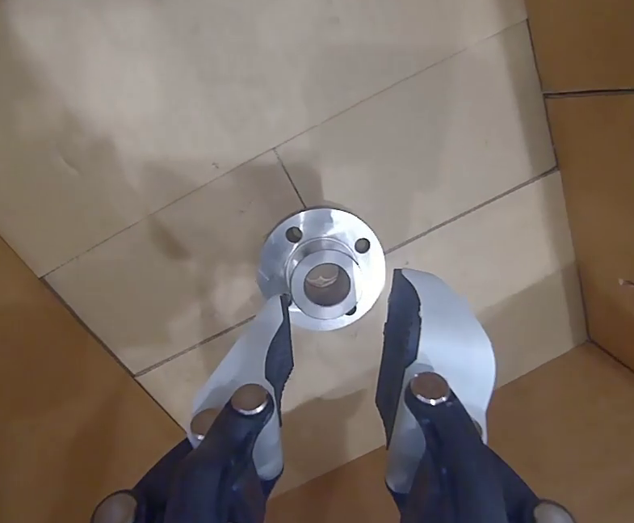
In camera coordinates, the point at (484,259) has a depth of 18.3 centimeters.
In camera coordinates, the point at (322,318) has a depth of 16.9 centimeters.
In camera coordinates, the point at (469,201) has a depth of 17.4 centimeters.
In camera coordinates, the point at (394,9) has a depth of 14.7 centimeters.
In camera coordinates, the point at (628,54) has a depth of 11.6 centimeters.
